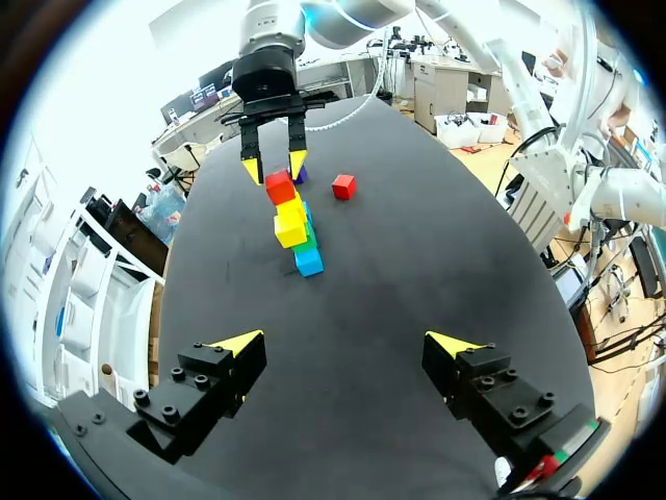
* **required jaw opening for the yellow cube at pixel (289, 228) (centimetres):** 3
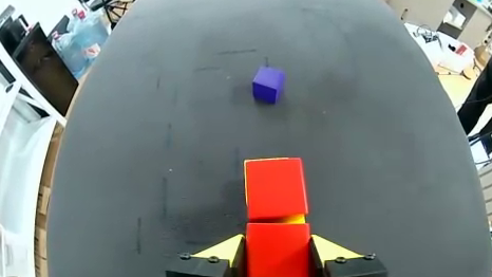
* **required jaw opening for the gripped blue cube at pixel (269, 79) (centimetres):** 4
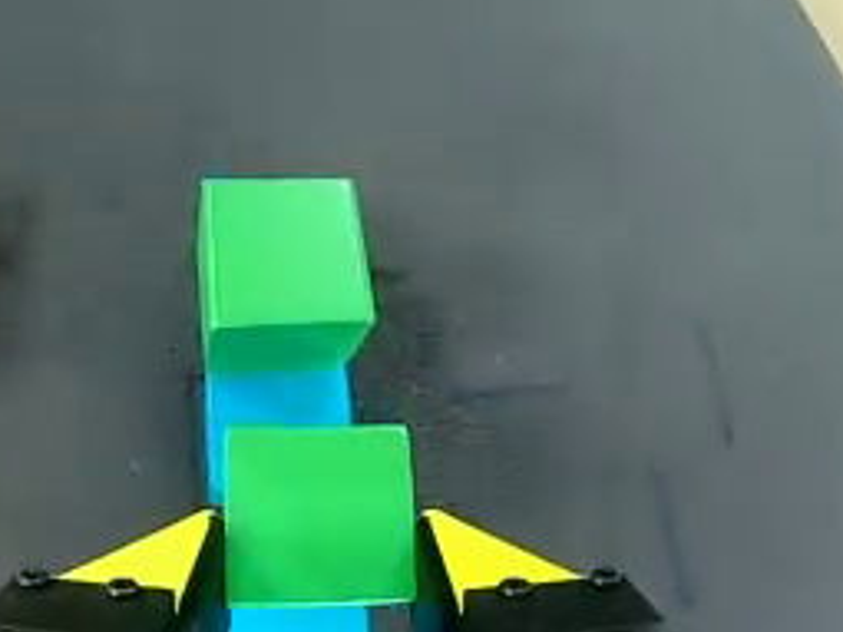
* **required jaw opening for the green cube at pixel (319, 524) (centimetres):** 3
